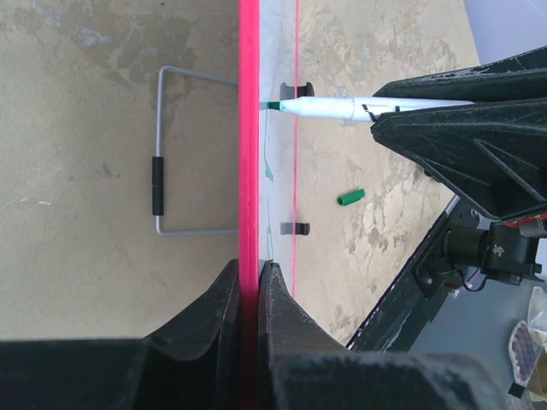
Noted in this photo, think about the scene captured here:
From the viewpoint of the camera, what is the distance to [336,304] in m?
0.487

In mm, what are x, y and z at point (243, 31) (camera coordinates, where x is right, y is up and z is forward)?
(-9, 50, 105)

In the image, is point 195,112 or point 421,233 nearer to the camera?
point 195,112

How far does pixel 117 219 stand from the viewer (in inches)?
12.53

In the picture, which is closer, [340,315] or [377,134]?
[377,134]

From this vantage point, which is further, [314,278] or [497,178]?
[314,278]

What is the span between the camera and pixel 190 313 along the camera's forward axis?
3.54 inches

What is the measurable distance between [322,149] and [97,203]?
263 millimetres

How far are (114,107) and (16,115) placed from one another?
7.1 centimetres

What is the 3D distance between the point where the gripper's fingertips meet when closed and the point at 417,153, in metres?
0.082

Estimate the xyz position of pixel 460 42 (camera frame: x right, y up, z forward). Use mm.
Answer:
(316, 275, 618)

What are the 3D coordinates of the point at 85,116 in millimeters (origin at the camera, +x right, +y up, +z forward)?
(-153, 72, 298)

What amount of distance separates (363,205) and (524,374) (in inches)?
27.24

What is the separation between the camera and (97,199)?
307 mm

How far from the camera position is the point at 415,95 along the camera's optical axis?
0.146m

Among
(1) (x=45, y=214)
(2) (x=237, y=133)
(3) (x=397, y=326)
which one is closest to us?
(1) (x=45, y=214)

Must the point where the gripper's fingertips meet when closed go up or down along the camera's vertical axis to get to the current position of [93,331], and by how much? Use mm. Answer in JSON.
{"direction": "down", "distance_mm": 83}

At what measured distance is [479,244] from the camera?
0.561m

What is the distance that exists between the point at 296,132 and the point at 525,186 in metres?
0.295

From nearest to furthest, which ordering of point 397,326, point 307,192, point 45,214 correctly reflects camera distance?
point 45,214
point 307,192
point 397,326

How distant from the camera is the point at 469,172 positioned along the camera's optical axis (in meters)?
0.158

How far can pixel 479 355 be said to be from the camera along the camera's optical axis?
72.8 cm

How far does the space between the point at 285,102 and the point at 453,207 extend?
57.6 centimetres

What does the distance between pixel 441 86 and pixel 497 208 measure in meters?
0.065

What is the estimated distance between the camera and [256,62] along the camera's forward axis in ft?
0.348

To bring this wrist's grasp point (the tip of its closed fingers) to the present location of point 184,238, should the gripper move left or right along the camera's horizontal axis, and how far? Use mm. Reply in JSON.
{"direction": "left", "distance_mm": 78}

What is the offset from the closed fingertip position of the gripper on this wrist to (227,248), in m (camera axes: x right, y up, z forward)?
(-0.040, -0.019, 0.235)
